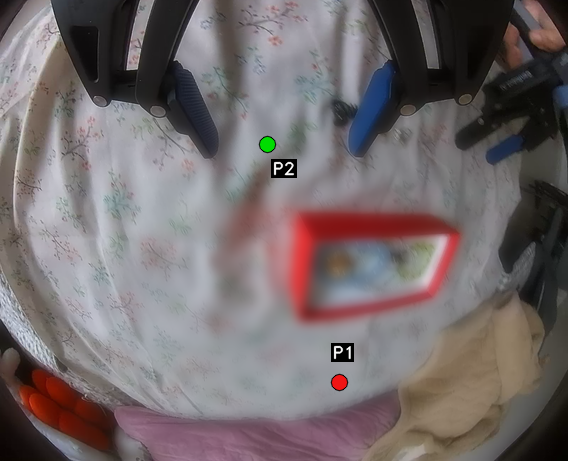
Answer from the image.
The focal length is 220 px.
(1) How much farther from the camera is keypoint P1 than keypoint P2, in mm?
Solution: 107 millimeters
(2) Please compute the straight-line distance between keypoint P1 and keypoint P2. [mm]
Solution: 384 millimeters
